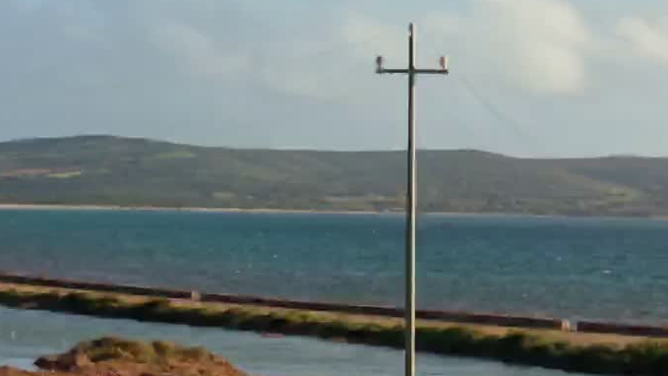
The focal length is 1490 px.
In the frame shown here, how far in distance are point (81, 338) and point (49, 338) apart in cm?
204

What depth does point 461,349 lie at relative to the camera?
238 ft

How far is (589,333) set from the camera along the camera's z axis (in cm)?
7824

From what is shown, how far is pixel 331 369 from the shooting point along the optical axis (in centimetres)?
6281

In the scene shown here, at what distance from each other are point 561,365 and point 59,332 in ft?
88.8

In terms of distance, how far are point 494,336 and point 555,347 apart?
175 inches

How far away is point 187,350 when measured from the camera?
61874 mm

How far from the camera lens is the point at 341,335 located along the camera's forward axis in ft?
255

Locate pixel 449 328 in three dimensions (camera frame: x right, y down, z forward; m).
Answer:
(5.81, 7.10, 76.01)

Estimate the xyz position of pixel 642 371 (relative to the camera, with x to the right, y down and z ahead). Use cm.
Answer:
(1289, 768, 6327)

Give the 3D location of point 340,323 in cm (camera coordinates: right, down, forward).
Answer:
(36, 722, 7973)

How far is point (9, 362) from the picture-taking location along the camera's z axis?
60959 mm

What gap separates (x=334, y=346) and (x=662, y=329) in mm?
17684

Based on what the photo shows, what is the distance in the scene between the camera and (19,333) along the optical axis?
76.7 meters

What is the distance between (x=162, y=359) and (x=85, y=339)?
16.2m

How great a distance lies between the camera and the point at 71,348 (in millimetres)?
66790

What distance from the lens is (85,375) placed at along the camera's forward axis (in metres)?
54.1
